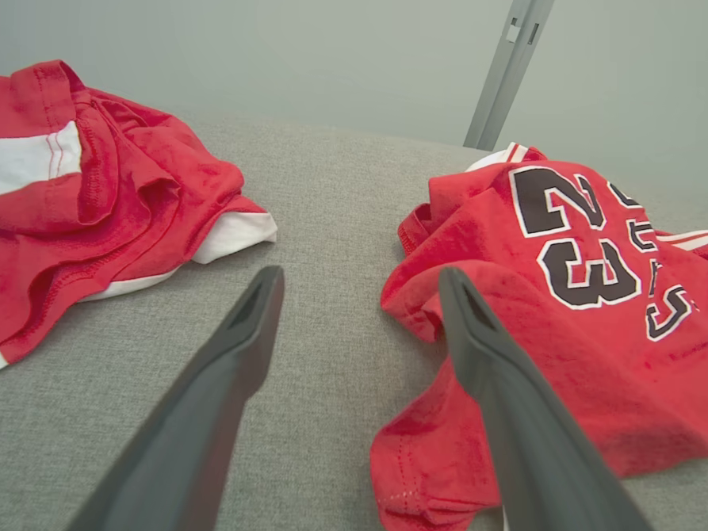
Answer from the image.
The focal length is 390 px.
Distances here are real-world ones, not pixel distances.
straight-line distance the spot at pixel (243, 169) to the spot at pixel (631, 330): 11.4 inches.
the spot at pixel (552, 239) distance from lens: 8.6 inches.
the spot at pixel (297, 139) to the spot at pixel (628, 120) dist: 27.8 inches.
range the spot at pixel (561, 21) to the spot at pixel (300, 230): 24.7 inches.
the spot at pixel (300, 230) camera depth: 10.5 inches.
